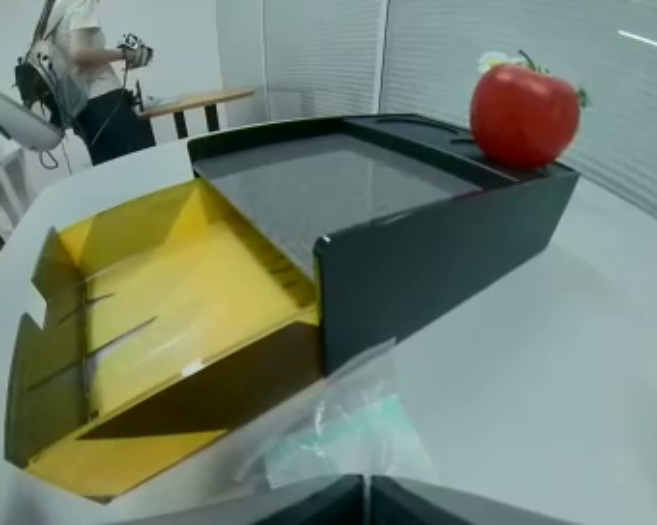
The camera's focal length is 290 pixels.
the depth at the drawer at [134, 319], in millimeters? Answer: It's roughly 171 mm from the lens.
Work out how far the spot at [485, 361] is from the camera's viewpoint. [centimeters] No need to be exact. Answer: 14 cm, roughly.
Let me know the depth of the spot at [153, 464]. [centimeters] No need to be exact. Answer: Looks like 9 cm.
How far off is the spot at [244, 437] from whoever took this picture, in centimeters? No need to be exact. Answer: It's 11 cm away.
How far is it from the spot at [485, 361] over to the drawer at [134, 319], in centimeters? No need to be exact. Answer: I get 21 cm.
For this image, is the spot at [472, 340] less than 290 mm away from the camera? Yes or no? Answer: yes
